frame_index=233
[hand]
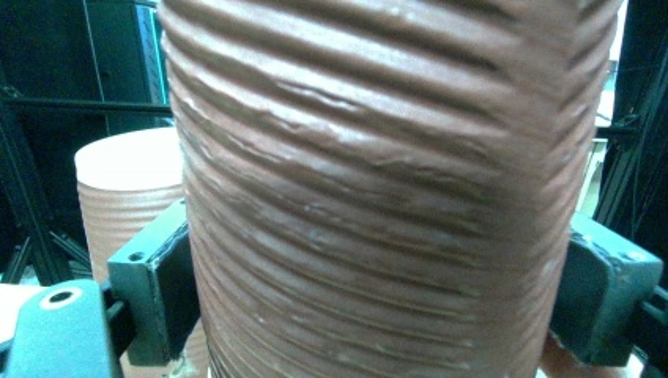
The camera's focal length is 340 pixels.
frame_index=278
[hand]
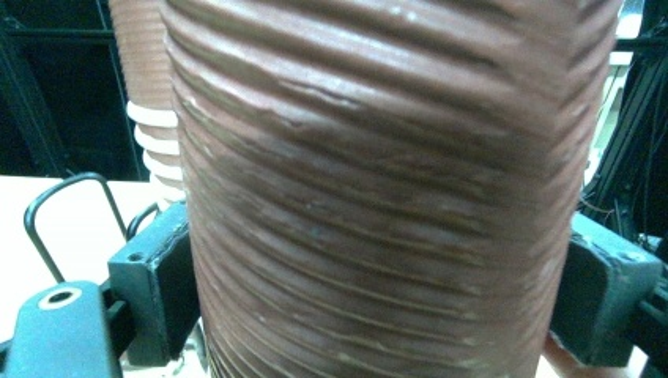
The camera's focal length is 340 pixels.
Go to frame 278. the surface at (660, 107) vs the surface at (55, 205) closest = the surface at (55, 205)
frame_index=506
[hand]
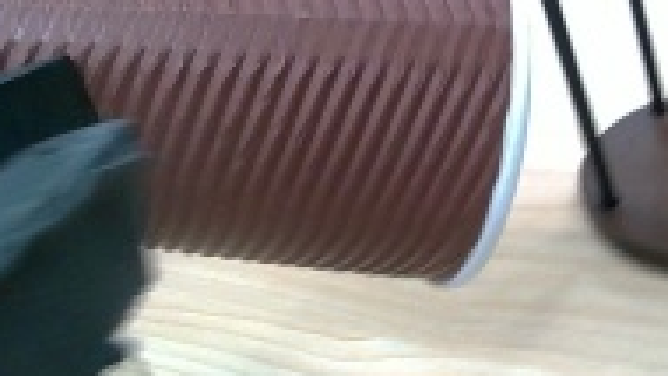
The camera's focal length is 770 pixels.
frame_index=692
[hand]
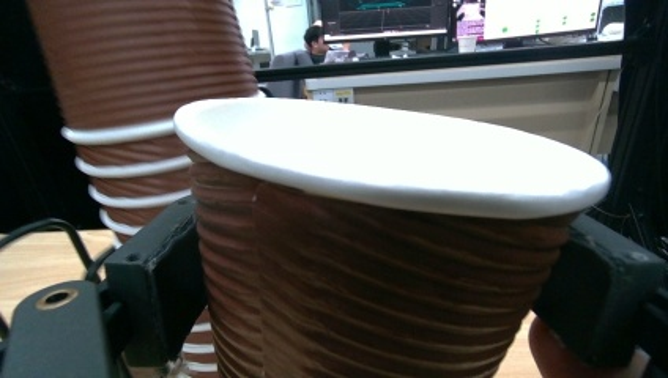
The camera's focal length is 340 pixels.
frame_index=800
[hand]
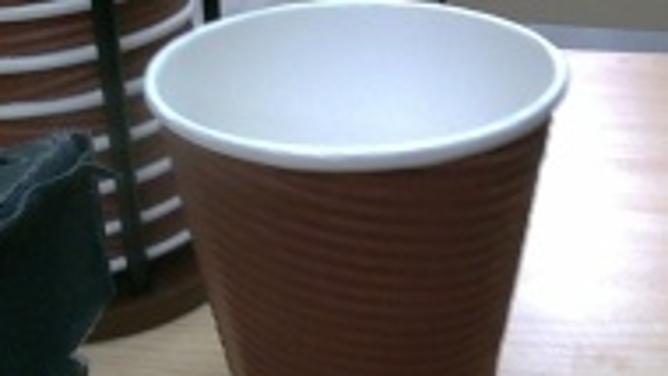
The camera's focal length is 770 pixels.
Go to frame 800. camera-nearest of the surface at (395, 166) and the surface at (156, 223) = the surface at (395, 166)
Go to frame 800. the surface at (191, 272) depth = 265mm
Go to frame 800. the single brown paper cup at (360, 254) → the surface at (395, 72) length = 73mm
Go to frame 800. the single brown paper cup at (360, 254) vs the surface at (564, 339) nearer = the single brown paper cup at (360, 254)
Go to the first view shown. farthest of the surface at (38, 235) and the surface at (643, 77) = the surface at (38, 235)
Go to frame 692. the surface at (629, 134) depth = 1066mm
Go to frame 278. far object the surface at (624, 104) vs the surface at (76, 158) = the surface at (76, 158)
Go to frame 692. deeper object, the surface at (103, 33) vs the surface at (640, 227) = the surface at (640, 227)
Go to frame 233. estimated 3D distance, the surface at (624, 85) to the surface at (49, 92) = 1824mm
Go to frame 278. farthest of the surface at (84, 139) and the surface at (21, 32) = the surface at (84, 139)
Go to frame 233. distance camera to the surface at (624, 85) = 1030mm
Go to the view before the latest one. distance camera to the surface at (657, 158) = 1068mm
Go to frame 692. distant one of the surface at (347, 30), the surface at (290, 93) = the surface at (290, 93)
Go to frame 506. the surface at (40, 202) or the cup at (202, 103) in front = the surface at (40, 202)
